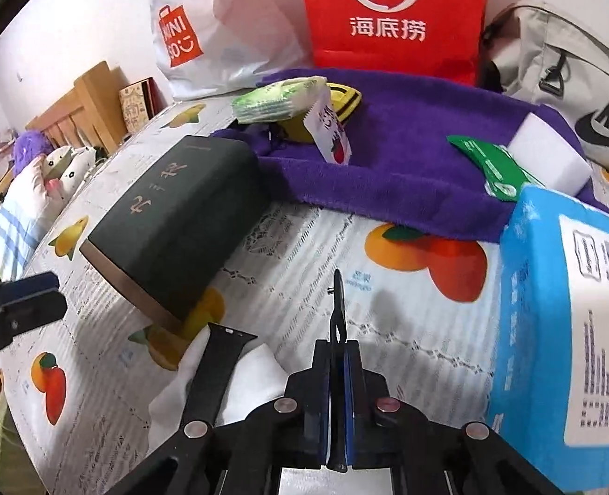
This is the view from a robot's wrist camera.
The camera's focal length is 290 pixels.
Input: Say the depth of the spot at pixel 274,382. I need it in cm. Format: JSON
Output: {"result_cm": 12.4}
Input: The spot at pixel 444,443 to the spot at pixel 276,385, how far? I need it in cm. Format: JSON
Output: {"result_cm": 8.6}
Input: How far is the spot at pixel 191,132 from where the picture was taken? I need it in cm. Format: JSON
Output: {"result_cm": 34.2}
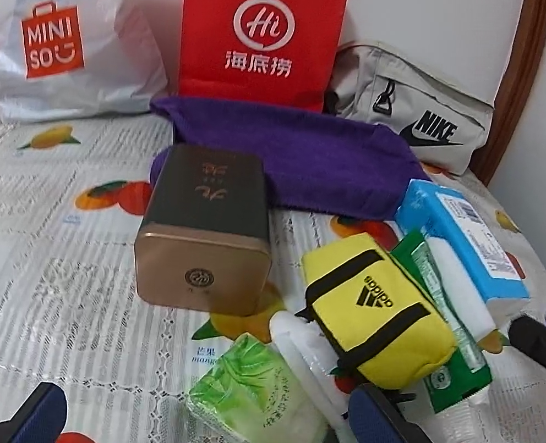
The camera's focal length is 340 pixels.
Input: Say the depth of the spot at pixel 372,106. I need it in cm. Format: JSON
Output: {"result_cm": 52.9}
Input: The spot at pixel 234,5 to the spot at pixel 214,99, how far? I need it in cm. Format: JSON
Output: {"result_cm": 15.0}
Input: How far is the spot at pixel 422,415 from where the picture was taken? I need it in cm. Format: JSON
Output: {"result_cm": 19.3}
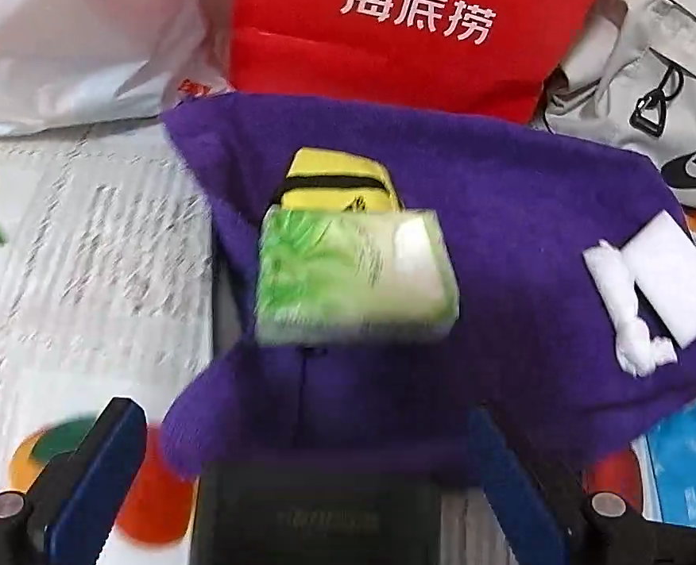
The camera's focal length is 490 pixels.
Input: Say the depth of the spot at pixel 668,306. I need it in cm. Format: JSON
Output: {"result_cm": 27.0}
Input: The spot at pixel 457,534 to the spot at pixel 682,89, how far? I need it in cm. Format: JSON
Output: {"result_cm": 36.7}
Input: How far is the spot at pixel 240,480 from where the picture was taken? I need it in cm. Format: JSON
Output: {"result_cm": 13.4}
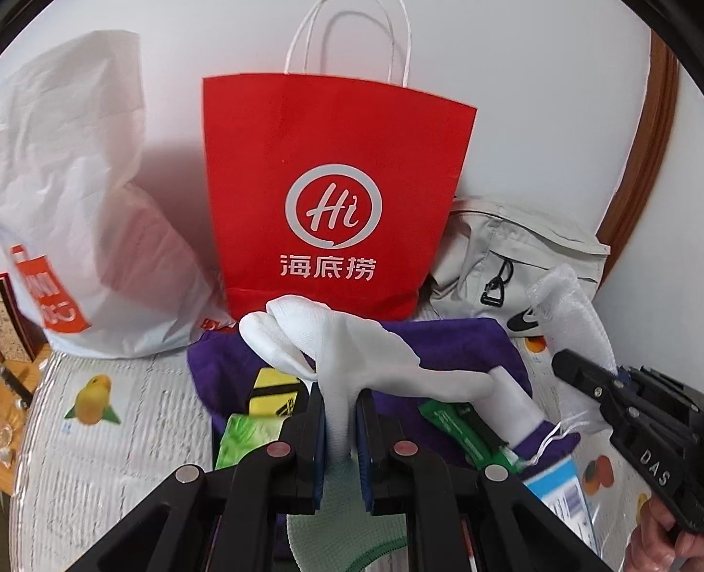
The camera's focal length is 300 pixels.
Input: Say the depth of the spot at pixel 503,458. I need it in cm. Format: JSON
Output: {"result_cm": 22.3}
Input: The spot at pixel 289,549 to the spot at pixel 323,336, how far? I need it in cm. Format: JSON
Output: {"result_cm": 16.2}
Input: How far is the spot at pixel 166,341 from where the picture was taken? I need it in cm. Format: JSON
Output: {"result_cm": 26.1}
